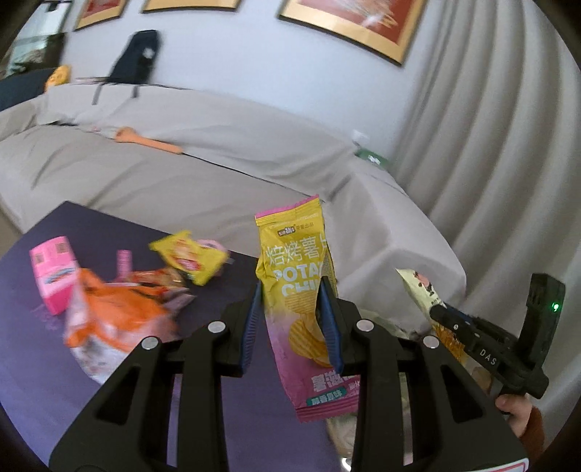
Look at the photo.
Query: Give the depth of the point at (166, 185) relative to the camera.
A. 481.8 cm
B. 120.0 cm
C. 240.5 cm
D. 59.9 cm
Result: D
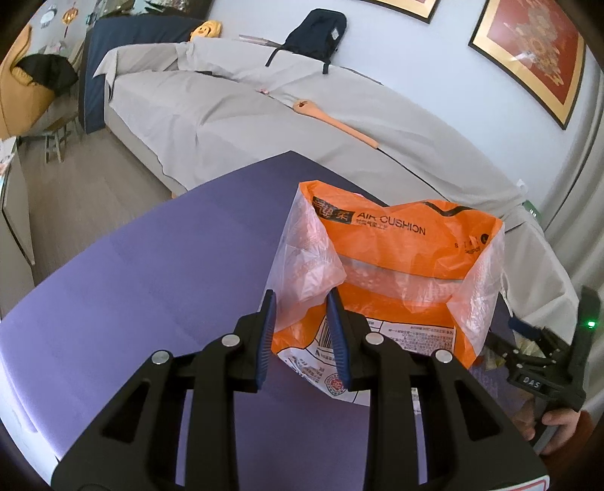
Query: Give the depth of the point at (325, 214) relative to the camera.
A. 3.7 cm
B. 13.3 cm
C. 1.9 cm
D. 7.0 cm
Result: B
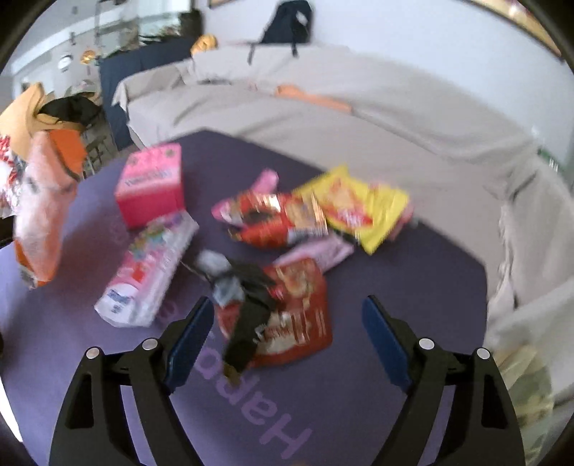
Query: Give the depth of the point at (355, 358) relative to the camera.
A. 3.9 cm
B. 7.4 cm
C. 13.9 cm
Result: C
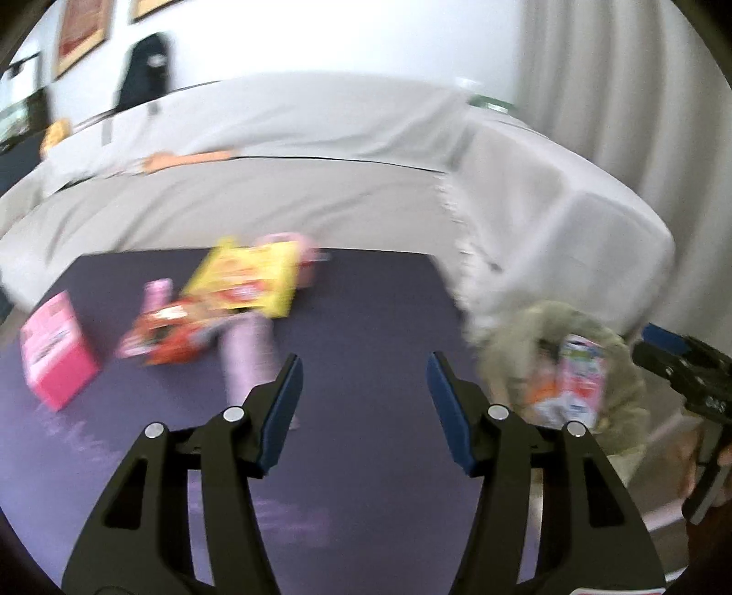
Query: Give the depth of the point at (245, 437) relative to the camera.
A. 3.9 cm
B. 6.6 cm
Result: B
